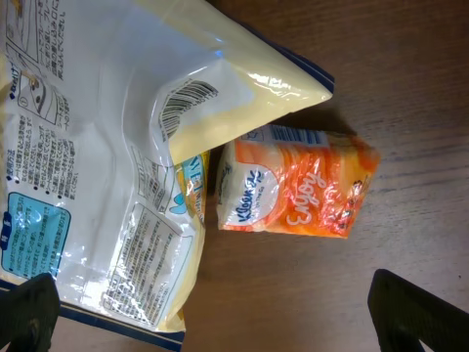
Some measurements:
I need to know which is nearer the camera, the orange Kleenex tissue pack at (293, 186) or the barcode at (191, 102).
the barcode
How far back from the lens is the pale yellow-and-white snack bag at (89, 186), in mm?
approximately 154mm
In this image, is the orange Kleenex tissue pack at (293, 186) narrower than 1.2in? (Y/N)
N
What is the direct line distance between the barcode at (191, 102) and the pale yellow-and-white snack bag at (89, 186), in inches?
approximately 2.9in
